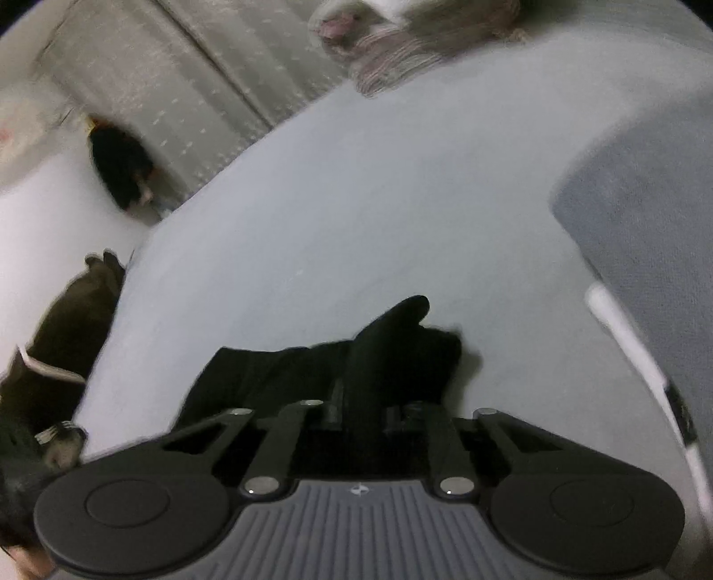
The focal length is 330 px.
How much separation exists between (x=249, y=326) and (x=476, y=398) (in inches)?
8.79

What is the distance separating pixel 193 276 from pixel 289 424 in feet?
1.711

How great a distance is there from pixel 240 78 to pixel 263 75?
15.8 centimetres

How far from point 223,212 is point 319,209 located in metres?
0.429

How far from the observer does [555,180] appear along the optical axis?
0.595 feet

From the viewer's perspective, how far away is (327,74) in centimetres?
177.2

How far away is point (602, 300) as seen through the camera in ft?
0.406

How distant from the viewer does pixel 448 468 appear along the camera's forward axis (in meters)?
0.060

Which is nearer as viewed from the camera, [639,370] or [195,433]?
[195,433]

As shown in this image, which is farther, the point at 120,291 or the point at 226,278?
the point at 120,291

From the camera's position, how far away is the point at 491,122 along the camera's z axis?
269 millimetres

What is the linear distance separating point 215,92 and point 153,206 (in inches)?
42.76

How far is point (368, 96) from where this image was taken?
0.637 metres

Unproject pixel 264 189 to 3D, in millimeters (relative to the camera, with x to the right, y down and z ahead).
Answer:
(-178, -222, 575)

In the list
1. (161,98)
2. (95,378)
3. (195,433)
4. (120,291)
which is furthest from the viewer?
(161,98)

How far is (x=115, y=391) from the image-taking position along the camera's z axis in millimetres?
463

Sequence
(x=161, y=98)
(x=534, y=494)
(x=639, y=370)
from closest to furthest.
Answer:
(x=534, y=494) < (x=639, y=370) < (x=161, y=98)

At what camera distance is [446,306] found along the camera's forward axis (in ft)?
0.585

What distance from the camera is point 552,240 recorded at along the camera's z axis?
0.159 m

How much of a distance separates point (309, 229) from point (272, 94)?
2095 millimetres

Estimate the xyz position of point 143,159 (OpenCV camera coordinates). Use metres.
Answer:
(-1.655, -1.140, 1.952)

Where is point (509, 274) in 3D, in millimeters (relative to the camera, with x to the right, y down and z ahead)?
(80, -19, 165)

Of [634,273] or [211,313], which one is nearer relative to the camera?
[634,273]
